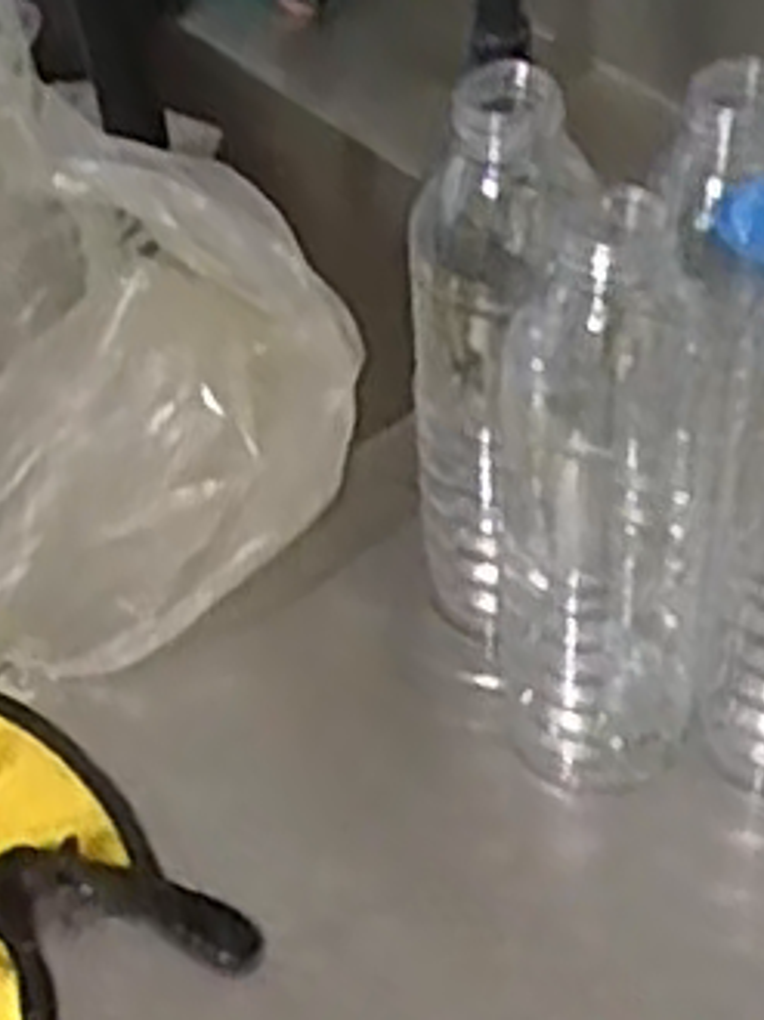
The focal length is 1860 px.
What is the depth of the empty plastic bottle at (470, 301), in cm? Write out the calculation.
Endpoints: (557, 86), (437, 606)
Physical size ≈ 16.7 cm
Apparent size = √((557 − 437)² + (606 − 86)²) = 534 px
Depth = focal length × physical size ÷ apparent size = 1860 × 16.7 ÷ 534 = 58.2 cm
